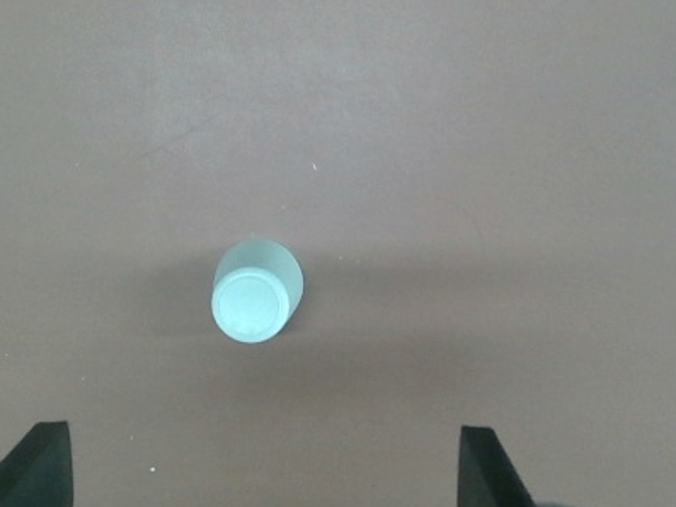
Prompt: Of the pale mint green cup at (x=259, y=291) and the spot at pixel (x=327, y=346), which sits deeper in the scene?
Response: The spot at pixel (x=327, y=346)

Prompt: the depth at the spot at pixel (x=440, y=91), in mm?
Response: 541 millimetres

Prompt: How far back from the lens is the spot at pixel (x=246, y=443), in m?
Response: 0.580 metres

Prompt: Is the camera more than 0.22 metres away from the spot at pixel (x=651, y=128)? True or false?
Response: True

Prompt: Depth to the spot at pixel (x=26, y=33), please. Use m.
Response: 0.519 metres

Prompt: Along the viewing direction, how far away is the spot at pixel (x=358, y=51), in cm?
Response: 53.3 centimetres

